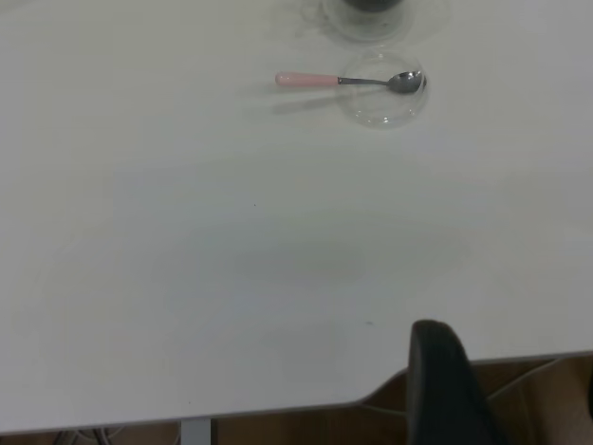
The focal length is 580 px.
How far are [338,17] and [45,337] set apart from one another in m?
0.411

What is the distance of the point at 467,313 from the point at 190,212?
255 millimetres

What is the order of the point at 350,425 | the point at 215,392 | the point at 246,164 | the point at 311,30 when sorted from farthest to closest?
the point at 350,425 > the point at 311,30 > the point at 246,164 > the point at 215,392

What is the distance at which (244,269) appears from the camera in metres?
0.499

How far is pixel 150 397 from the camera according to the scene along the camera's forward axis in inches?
18.07

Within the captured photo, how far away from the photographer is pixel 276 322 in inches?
18.84

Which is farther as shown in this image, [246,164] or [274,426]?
[274,426]

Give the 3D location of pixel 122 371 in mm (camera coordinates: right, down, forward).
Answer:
(-139, 119, 468)

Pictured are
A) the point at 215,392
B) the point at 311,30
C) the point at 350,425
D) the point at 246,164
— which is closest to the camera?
the point at 215,392

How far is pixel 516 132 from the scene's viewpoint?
21.38 inches

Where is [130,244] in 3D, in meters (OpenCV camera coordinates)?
(-0.146, 0.019, 0.513)

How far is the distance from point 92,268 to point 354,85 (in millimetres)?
299

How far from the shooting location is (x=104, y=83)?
58.8 cm

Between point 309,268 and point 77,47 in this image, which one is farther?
point 77,47

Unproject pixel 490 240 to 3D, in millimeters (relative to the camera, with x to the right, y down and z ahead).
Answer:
(166, 16, 500)

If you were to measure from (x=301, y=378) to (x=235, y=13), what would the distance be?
1.262ft

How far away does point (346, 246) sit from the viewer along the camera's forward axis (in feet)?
1.654

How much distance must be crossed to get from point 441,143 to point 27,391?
41.2cm

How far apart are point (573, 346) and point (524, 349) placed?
0.375m

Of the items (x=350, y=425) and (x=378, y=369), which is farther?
(x=350, y=425)

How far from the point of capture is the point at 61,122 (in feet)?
1.872

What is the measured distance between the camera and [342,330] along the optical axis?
47.3 centimetres

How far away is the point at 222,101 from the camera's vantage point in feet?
1.881
